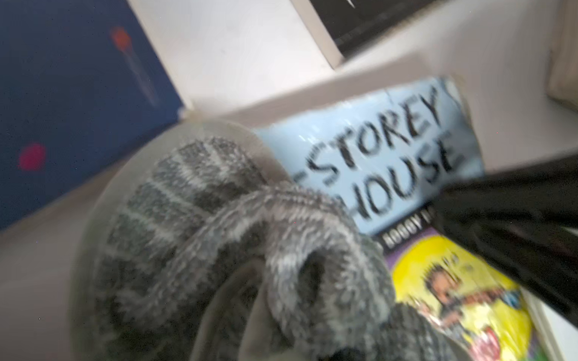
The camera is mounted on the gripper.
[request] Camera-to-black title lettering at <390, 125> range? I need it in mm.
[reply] 108 mm
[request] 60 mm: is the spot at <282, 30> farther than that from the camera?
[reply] Yes
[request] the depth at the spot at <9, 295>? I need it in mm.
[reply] 106 mm
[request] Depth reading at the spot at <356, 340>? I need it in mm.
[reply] 62 mm
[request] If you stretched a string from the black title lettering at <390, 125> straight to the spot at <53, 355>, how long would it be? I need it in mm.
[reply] 160 mm
